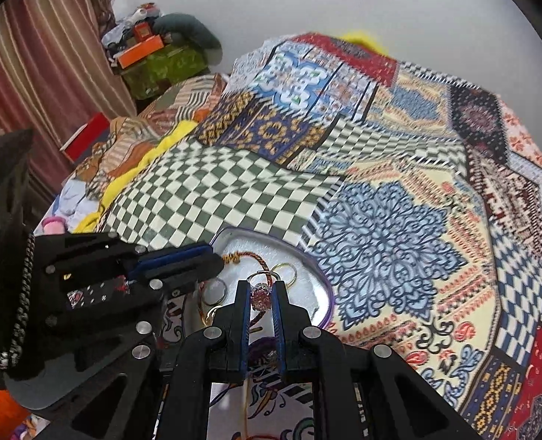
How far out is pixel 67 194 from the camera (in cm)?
55.4

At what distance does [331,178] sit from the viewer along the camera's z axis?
0.23 meters

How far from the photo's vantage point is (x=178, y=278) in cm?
11.5

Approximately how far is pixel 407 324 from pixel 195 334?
126 mm

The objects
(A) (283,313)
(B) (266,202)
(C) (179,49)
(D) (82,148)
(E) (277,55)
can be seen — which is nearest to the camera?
(A) (283,313)

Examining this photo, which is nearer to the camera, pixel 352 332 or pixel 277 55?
pixel 352 332

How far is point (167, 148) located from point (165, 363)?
43.6 centimetres

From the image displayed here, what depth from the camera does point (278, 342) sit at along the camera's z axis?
76 mm

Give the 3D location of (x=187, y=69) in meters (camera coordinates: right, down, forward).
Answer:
(-0.528, -1.010, 1.209)

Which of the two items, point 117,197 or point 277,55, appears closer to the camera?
point 117,197

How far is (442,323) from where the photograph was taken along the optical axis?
0.10 m

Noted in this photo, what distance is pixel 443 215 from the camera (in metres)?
0.16

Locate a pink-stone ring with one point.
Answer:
[260, 297]

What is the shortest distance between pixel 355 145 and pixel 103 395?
1.117 feet

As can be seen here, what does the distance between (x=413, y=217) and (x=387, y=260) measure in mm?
51

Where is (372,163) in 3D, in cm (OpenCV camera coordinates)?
(11.3, -6.4, 23.3)

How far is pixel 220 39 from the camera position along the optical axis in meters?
1.14

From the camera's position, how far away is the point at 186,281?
11.4cm
